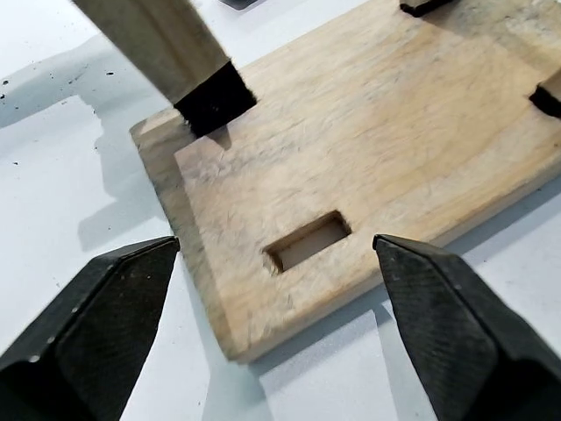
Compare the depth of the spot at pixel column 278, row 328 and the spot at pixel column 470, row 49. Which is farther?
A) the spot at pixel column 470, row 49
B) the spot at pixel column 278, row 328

A)

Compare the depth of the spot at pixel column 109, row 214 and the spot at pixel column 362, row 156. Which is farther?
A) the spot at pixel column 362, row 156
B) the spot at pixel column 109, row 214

B)

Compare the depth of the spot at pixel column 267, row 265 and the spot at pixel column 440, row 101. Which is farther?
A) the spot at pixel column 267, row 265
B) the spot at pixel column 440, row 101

B)

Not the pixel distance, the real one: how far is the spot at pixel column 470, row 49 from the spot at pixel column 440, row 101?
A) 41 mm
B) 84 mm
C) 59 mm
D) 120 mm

A)

